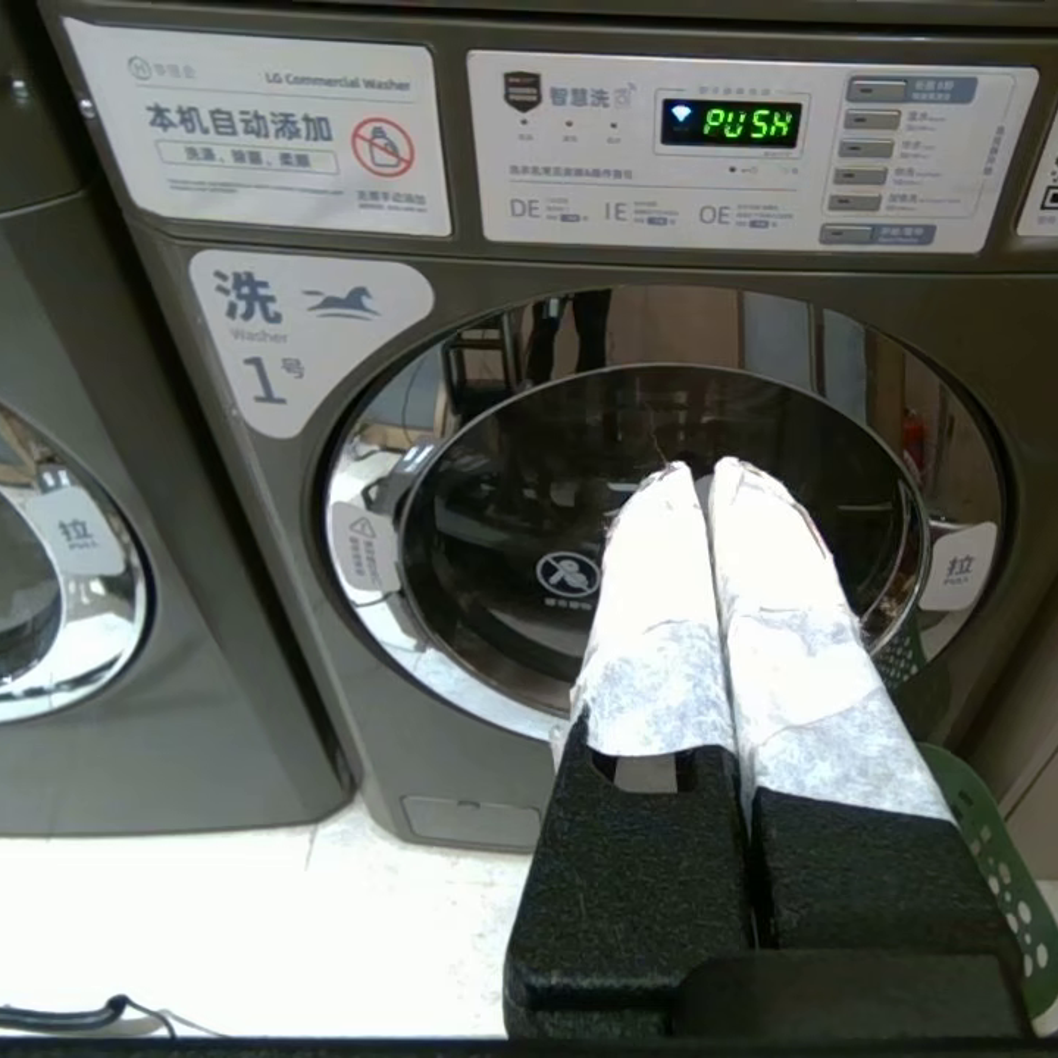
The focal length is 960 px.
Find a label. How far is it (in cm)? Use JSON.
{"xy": [272, 130], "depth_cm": 50.1}
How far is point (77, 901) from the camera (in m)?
1.15
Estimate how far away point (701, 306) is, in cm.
57.7
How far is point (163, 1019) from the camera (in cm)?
105.2
